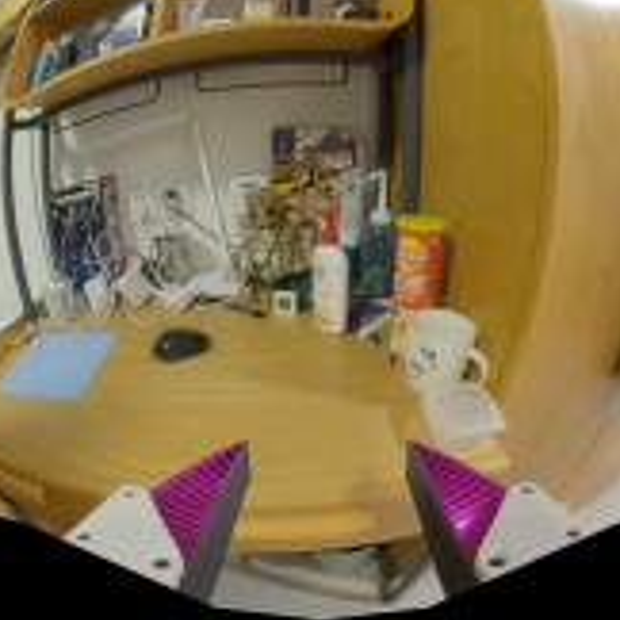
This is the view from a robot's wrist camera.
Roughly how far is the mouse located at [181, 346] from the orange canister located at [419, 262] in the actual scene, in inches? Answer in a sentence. The vector from the mouse located at [181, 346] to the orange canister located at [419, 262] has a length of 15.0 inches.
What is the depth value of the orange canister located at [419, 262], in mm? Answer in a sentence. The range from the camera to the orange canister located at [419, 262] is 432 millimetres.
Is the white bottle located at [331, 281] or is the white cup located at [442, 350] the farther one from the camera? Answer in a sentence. When the white bottle located at [331, 281] and the white cup located at [442, 350] are compared by camera distance, the farther is the white bottle.
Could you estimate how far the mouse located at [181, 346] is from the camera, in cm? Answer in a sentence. In this image, the depth of the mouse located at [181, 346] is roughly 51.1 centimetres.
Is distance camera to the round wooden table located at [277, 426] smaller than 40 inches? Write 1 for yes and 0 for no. 1
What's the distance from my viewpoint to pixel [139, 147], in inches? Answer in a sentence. Seen from the camera, pixel [139, 147] lies at a depth of 26.7 inches.
